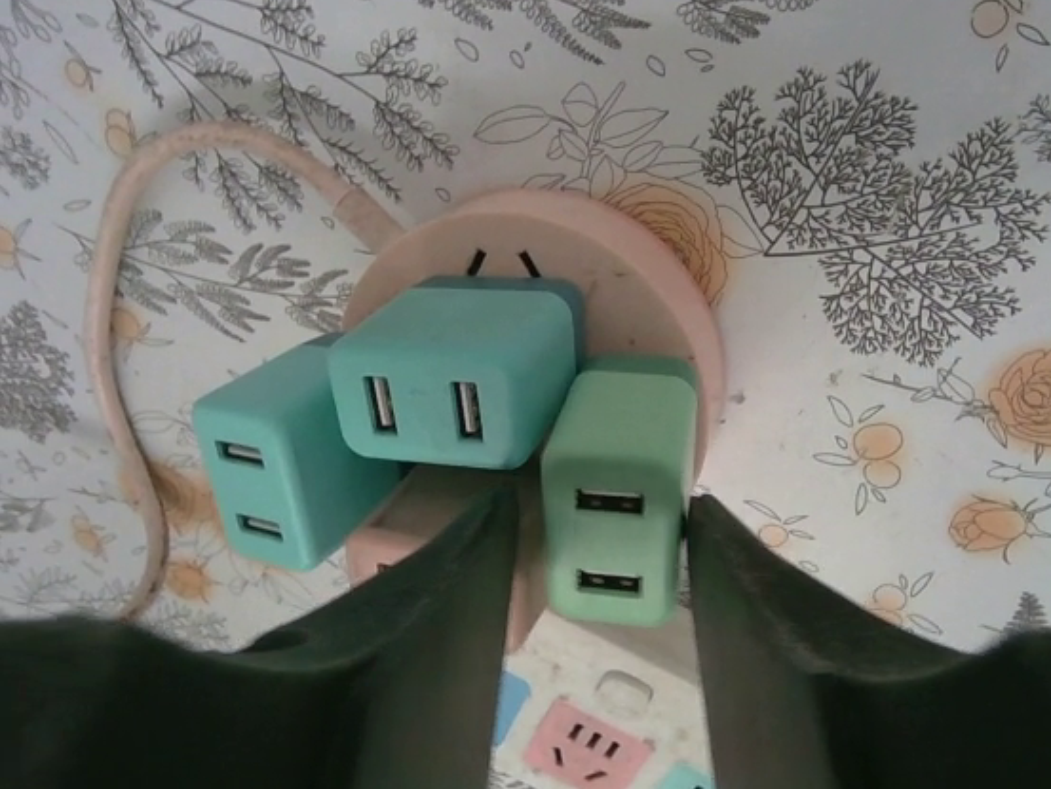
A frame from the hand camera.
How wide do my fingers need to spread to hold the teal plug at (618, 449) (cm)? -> Close to 2.7 centimeters.
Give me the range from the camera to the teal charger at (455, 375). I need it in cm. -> Approximately 13.7 centimeters.
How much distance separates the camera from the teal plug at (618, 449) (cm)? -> It's about 13.4 centimeters away.
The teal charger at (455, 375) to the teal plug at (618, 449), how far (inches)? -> It comes to 1.3 inches.
